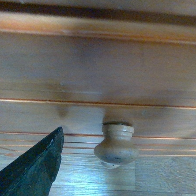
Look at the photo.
[request] Could you work out how far sideways the hand must move to line up with the round knob near (115, 145), in inches?
[reply] left: 0.4
